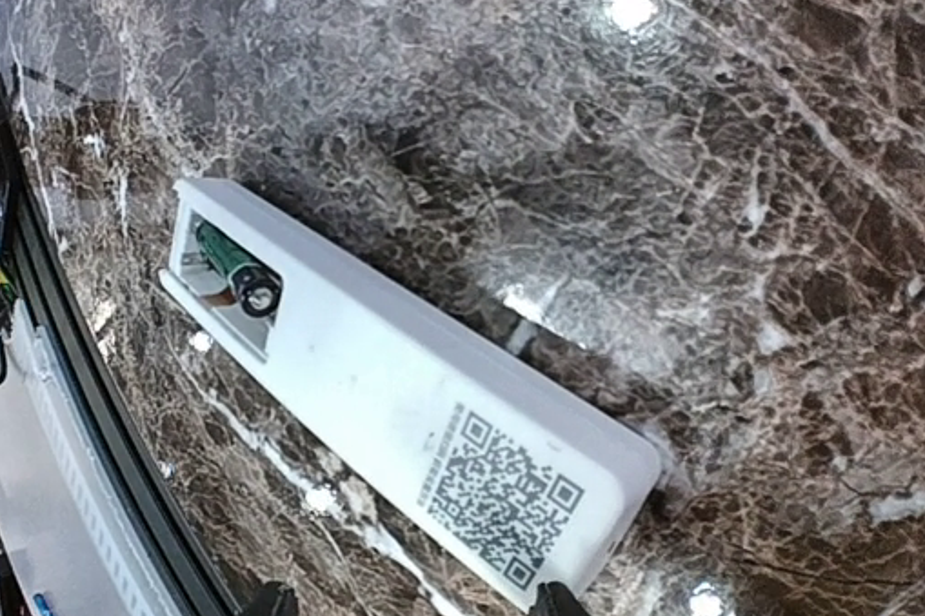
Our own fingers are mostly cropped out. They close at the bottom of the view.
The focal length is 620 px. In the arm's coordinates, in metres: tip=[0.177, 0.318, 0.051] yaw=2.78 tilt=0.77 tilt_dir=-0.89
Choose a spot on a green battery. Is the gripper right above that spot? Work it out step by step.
Green battery: pixel (251, 280)
Going straight down, the gripper lands at: (482, 567)
Offset right in the picture ≈ -0.063 m
Offset up in the picture ≈ 0.051 m
Picture right, in the arm's axes = (cos(yaw), sin(yaw)) = (cos(2.78), sin(2.78)) = (-0.935, 0.354)
Picture up, in the arm's axes = (-sin(yaw), cos(yaw)) = (-0.354, -0.935)
Move = offset right × picture right + offset up × picture up = -0.063 × (-0.935, 0.354) + 0.051 × (-0.354, -0.935) = (0.041, -0.070) m
Target = tip + move = (0.177, 0.318) + (0.041, -0.070) = (0.218, 0.248) m
Length of the move = √(0.041² + (-0.070)²) = 0.081 m
Lined up (within 0.02 m)? 0.081 ≥ 0.02, so no
